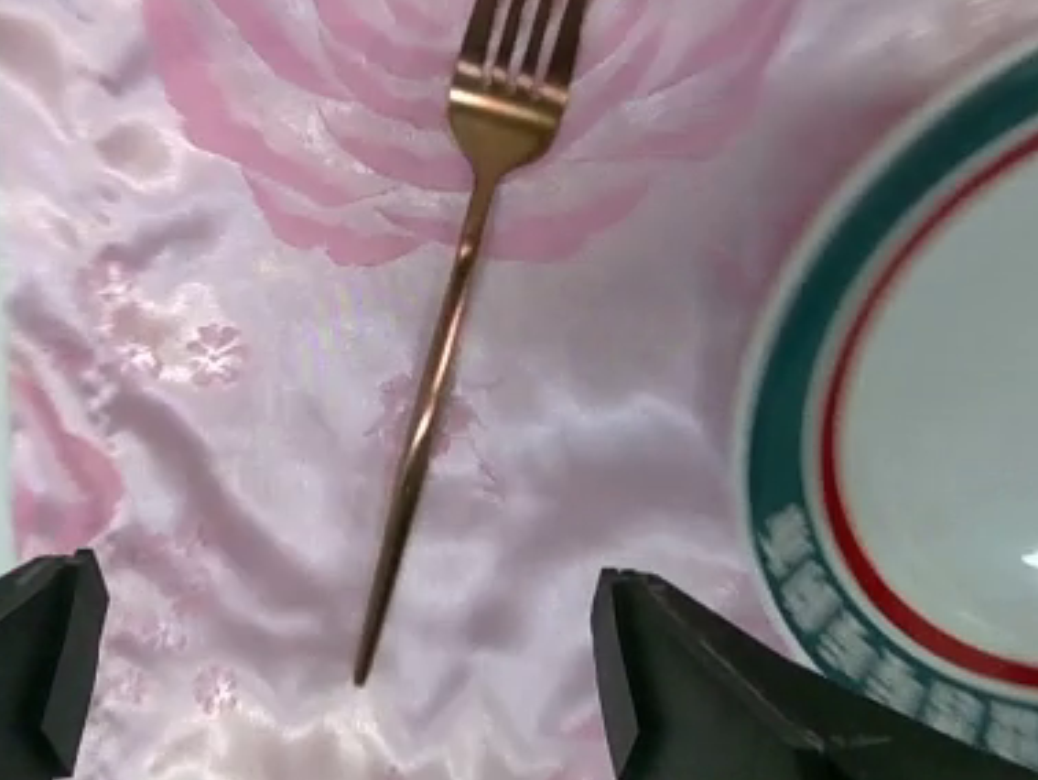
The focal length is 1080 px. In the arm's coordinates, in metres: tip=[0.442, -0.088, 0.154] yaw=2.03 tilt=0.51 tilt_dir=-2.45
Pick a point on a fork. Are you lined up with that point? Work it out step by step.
Fork: pixel (454, 325)
Spot straight below the gripper: (433, 331)
Offset right in the image ~ 0.005 m
Offset up in the image ~ 0.002 m
Image right, in the arm's axes = (cos(yaw), sin(yaw)) = (cos(2.03), sin(2.03)) = (-0.443, 0.896)
Image up, in the arm's axes = (-sin(yaw), cos(yaw)) = (-0.896, -0.443)
Move = offset right * image right + offset up * image up = 0.005 * (-0.443, 0.896) + 0.002 * (-0.896, -0.443) = (-0.004, 0.004) m
Target = tip + move = (0.442, -0.088) + (-0.004, 0.004) = (0.438, -0.084) m
Length of the move = sqrt((-0.004)**2 + 0.004**2) = 0.006 m
Lined up (within 0.02 m)? 0.006 < 0.02, so yes
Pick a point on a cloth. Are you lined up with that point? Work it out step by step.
Cloth: pixel (196, 212)
Spot straight below the gripper: (433, 331)
Offset right in the image ~ -0.060 m
Offset up in the image ~ 0.028 m
Image right, in the arm's axes = (cos(yaw), sin(yaw)) = (cos(2.03), sin(2.03)) = (-0.443, 0.896)
Image up, in the arm's axes = (-sin(yaw), cos(yaw)) = (-0.896, -0.443)
Move = offset right * image right + offset up * image up = -0.060 * (-0.443, 0.896) + 0.028 * (-0.896, -0.443) = (0.001, -0.066) m
Target = tip + move = (0.442, -0.088) + (0.001, -0.066) = (0.443, -0.154) m
Length of the move = sqrt(0.001**2 + (-0.066)**2) = 0.066 m
Lined up (within 0.02 m)? 0.066 >= 0.02, so no
